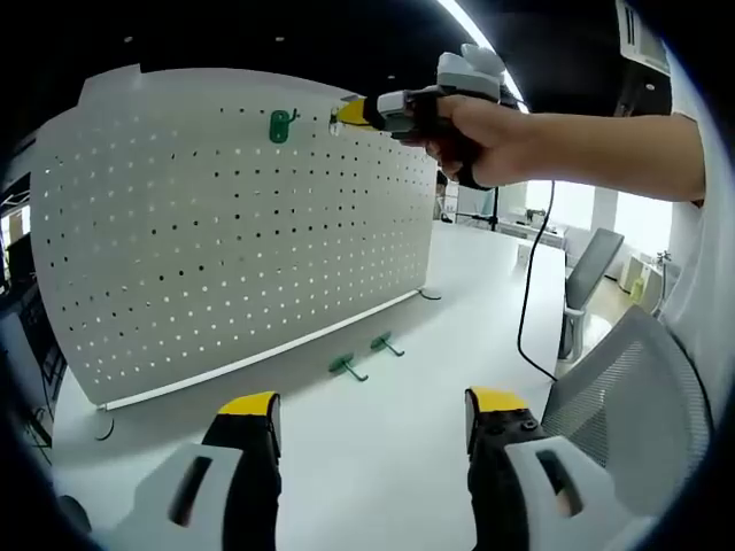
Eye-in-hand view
(1) Between the green hooks at (348, 366) and pixel (476, 414), how far is it? Reply in plain English.
Solution: Roughly 26.0 centimeters in a straight line.
(2) How far does pixel (476, 414) lie from the point of view of this shot? Reply in plain English.
Solution: It's about 7.9 centimeters away.
(3) Along the optical axis, what's the offset from the pegboard at (230, 218) to pixel (454, 230)? Reply in plain English.
Solution: 138.2 centimeters, approximately.
(4) I'd like the distance from the camera to the green hooks at (348, 366). Reply in plain English.
Solution: Close to 32.0 centimeters.
(5) Which of pixel (262, 328) and the desk at (379, 425) is at the greater distance from the camera? Reply in plain English.
Solution: That would be pixel (262, 328).
(6) What depth would a depth sensor at the camera report for pixel (446, 242)? Reply in plain English.
Solution: I'd estimate 119.4 centimeters.
